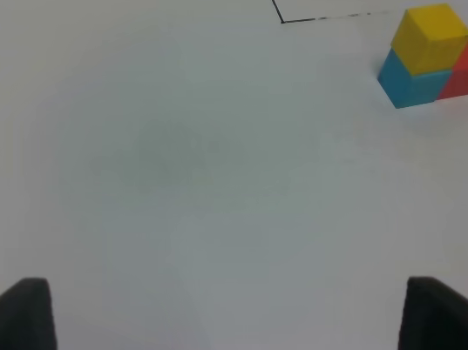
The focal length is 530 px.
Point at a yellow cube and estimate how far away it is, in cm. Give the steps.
Position in the image: (431, 38)
Opposite edges: (424, 6), (437, 71)
Size in pixels = sqrt((437 - 424)^2 + (71 - 6)^2) = 66 px
Actual size ≈ 5.3 cm
Distance = focal length * actual size / size in pixels = 530 * 5.3 / 66 = 42.6 cm
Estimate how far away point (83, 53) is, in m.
0.460
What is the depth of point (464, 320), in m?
0.094
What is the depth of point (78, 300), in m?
0.105
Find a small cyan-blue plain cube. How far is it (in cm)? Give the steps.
Position in the image: (406, 89)
Opposite edges: (380, 73), (438, 94)
Size in pixels = sqrt((438 - 380)^2 + (94 - 73)^2) = 62 px
Actual size ≈ 5.3 cm
Distance = focal length * actual size / size in pixels = 530 * 5.3 / 62 = 45.3 cm
